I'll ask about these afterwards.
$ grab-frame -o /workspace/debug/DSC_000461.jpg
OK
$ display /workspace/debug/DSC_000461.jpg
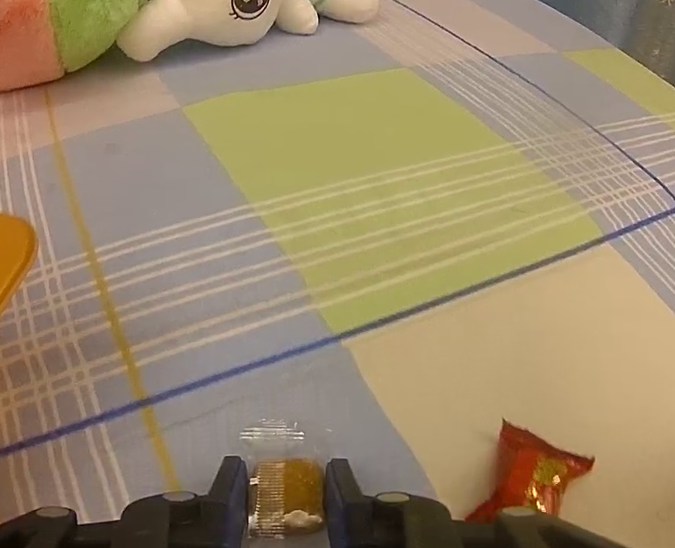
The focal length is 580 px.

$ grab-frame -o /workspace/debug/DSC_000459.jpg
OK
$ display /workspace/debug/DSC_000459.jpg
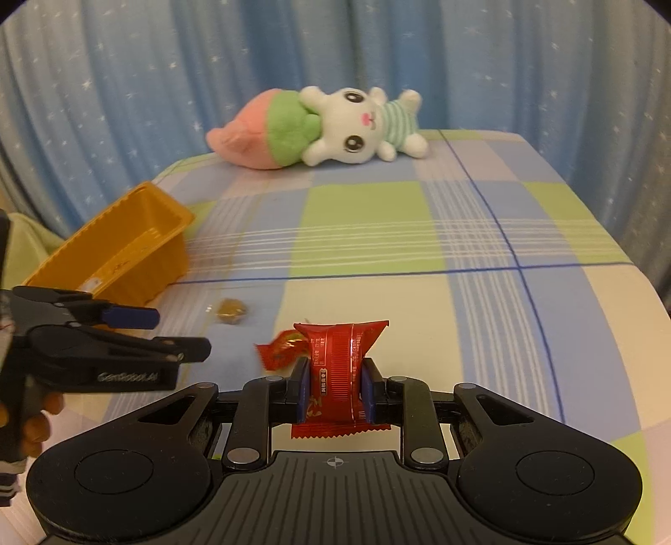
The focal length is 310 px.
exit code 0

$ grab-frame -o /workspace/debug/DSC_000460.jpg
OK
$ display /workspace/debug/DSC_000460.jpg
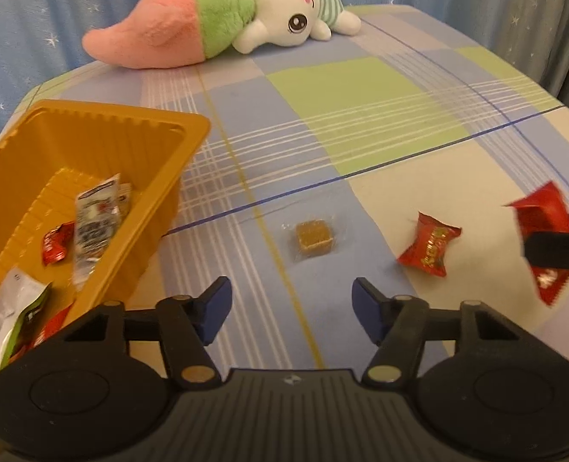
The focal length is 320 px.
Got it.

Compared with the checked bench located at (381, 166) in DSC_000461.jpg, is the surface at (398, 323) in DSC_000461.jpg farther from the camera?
no

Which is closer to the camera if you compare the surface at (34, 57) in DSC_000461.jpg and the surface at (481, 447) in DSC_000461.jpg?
the surface at (481, 447) in DSC_000461.jpg

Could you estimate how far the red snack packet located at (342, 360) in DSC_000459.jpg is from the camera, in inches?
5.2 in

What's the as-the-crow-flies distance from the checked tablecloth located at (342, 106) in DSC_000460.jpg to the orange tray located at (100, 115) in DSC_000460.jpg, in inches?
8.6 in

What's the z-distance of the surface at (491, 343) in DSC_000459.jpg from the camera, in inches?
8.3 in

